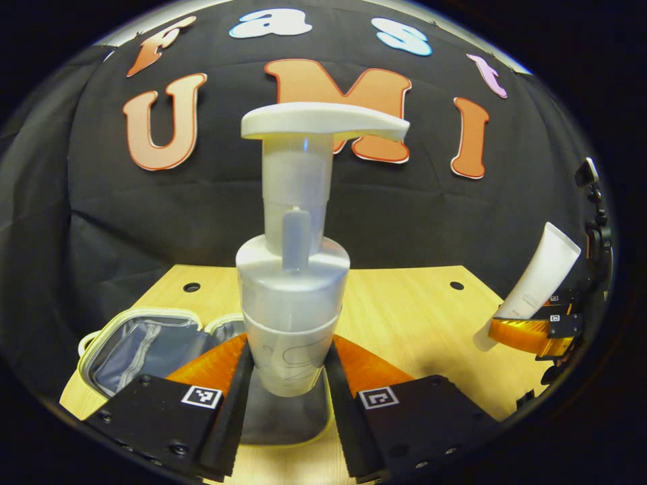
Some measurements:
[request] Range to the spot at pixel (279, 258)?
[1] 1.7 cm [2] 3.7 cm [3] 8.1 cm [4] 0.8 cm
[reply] 3
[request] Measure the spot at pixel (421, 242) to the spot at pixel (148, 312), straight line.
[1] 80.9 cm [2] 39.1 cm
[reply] 1
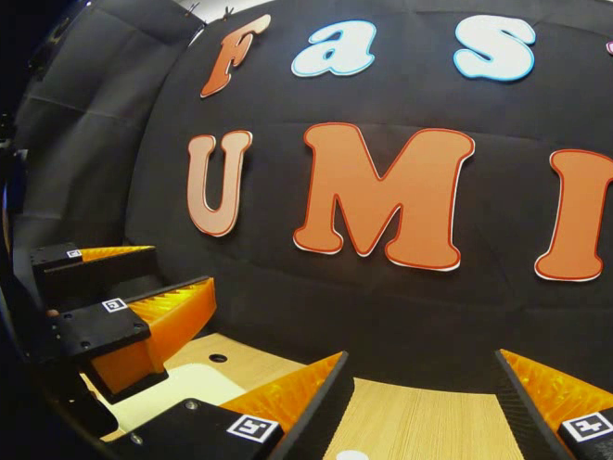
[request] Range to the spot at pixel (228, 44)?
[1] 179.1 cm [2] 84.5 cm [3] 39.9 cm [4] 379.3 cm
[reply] 2
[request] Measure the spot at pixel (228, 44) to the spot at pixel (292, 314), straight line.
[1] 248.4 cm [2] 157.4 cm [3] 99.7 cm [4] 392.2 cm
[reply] 3
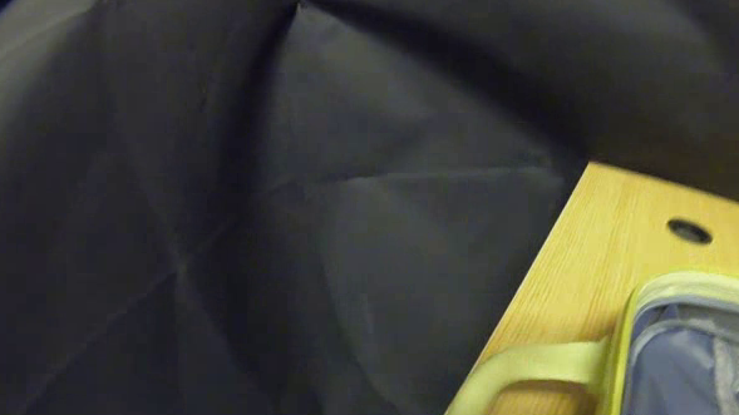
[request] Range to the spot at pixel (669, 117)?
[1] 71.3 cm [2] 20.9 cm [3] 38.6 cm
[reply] 3
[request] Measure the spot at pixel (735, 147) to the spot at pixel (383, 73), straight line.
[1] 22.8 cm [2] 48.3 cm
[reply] 2
